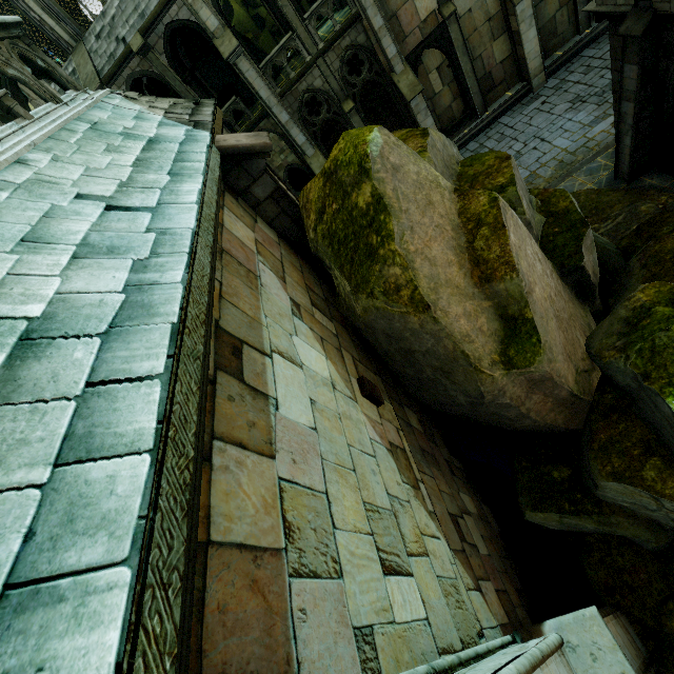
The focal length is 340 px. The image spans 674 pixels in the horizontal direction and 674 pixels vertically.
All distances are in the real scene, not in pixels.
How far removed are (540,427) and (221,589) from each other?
5296 millimetres

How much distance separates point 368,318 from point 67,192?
3.68 meters

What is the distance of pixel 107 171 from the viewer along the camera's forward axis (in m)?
3.65

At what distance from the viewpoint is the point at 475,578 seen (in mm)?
4645

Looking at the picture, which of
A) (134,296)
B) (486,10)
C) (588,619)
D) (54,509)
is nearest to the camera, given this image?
(54,509)

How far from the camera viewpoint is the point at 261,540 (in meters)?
2.16

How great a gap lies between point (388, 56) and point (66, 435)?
2133 cm

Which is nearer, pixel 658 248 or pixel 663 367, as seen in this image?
pixel 663 367

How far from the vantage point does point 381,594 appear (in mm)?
2832

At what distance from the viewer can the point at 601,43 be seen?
57.8 feet

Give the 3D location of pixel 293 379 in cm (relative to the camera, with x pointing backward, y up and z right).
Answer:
(-372, -47, -48)

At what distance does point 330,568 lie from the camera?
99.2 inches

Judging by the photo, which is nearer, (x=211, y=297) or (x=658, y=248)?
(x=211, y=297)

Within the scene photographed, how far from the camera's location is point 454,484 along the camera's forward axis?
6.46m

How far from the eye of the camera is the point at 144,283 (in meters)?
2.37

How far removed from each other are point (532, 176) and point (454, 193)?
1445 centimetres

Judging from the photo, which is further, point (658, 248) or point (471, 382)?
point (658, 248)

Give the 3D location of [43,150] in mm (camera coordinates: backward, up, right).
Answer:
(-3566, 1978, -3104)

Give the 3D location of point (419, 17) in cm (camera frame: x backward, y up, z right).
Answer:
(-1641, 1556, 402)

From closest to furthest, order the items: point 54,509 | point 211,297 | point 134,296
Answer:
point 54,509, point 134,296, point 211,297

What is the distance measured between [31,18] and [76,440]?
2487 centimetres

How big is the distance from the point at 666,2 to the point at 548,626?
46.3 feet

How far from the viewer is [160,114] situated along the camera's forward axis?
5680mm
